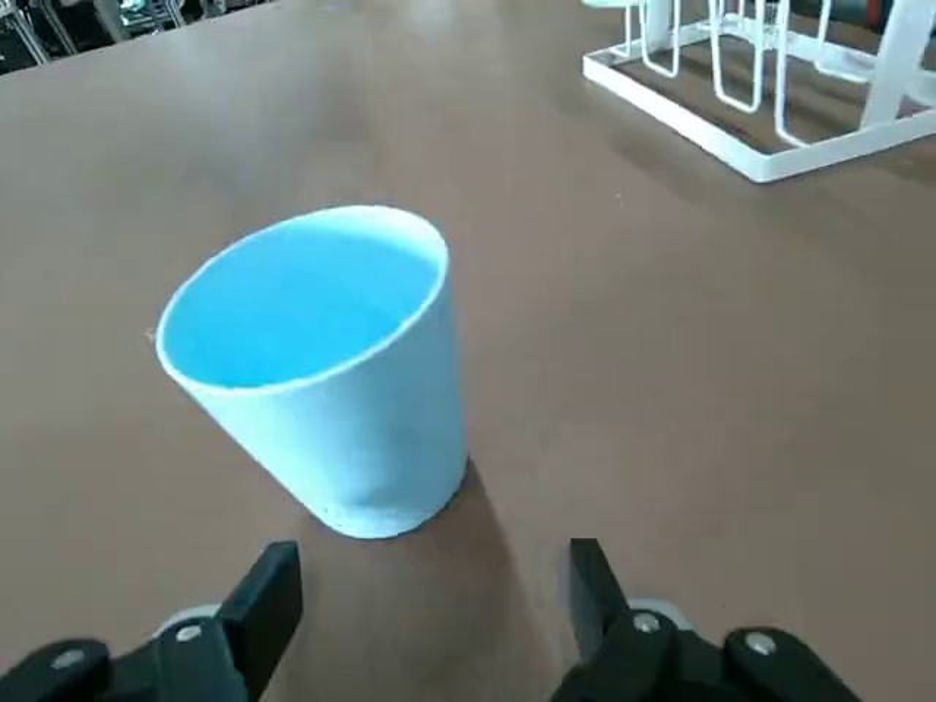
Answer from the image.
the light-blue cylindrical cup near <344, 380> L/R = Left
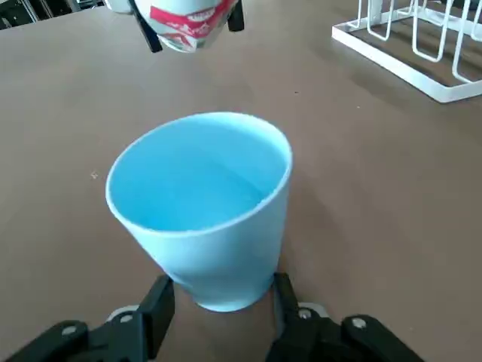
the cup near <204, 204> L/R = Left
